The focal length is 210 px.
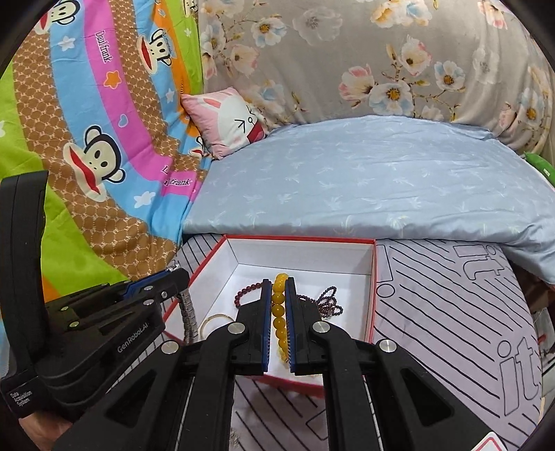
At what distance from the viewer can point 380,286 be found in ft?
0.867

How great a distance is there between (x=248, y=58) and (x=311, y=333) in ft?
3.773

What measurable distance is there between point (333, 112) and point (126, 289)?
1.081 meters

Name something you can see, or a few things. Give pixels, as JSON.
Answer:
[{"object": "red bead bracelet", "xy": [248, 290]}]

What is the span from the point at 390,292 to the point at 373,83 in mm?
940

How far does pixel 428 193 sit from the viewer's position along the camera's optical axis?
1.160 ft

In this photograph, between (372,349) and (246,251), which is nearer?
(372,349)

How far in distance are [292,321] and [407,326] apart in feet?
0.676

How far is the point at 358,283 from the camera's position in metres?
0.280

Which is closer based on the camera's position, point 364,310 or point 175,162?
point 364,310

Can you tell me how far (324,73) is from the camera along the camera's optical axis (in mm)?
768

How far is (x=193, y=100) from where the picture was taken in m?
0.742

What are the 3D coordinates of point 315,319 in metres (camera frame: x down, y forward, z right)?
(0.036, 0.084, 0.015)

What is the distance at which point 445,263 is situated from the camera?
0.254 m

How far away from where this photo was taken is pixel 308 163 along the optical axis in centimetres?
58.3

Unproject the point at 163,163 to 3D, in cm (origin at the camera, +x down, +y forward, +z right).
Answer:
(-21.8, 58.1, -36.0)

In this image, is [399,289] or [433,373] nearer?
[433,373]

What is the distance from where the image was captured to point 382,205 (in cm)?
35.3
